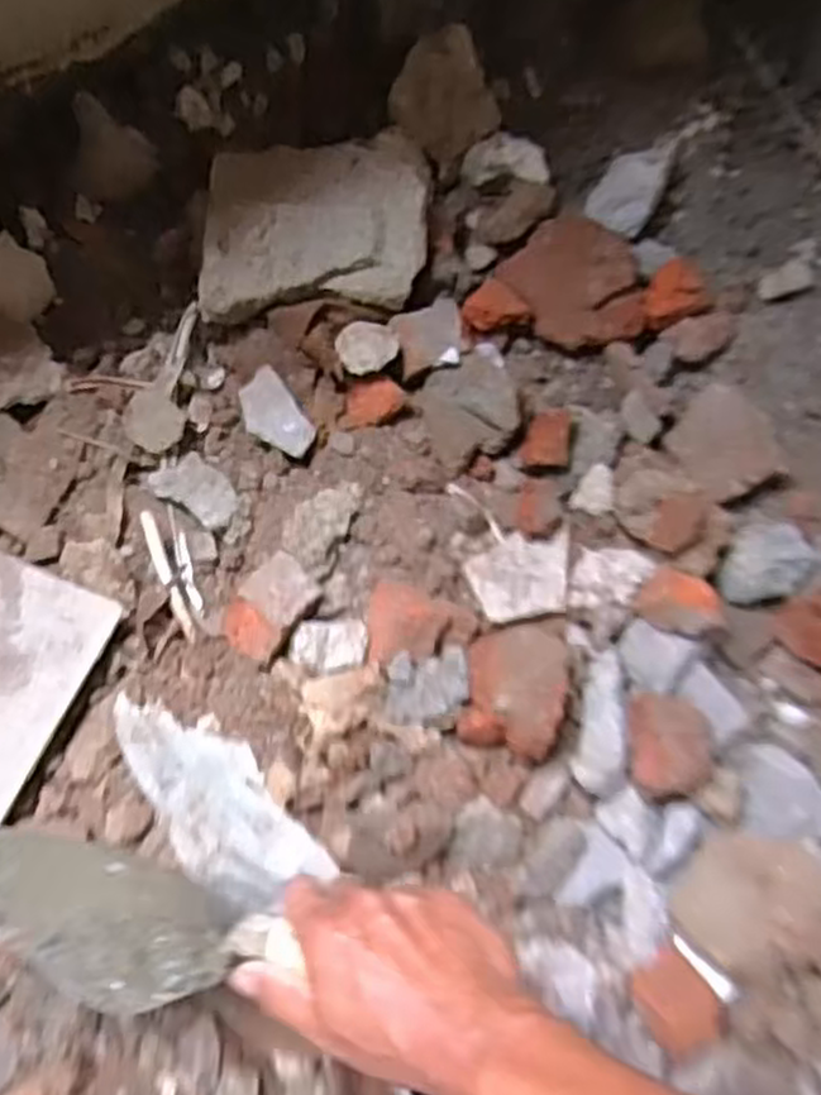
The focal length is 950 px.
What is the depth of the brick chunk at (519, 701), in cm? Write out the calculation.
Edge pixels: (531, 623), (531, 762)
Physical size ≈ 9.3 cm
Size in the image = 762 - 623 = 139 px
Depth = focal length × physical size / size in the image = 950 × 9.3 / 139 = 63.6 cm
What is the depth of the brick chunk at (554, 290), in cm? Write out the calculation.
Edge pixels: (463, 308), (644, 308)
Physical size ≈ 13.3 cm
Size in the image = 644 - 463 = 181 px
Depth = focal length × physical size / size in the image = 950 × 13.3 / 181 = 69.8 cm
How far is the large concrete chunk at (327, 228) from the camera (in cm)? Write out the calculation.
Edge pixels: (203, 230), (426, 228)
Physical size ≈ 15.8 cm
Size in the image = √((426 - 203)² + (230 - 228)²) = 223 px
Depth = focal length × physical size / size in the image = 950 × 15.8 / 223 = 67.3 cm
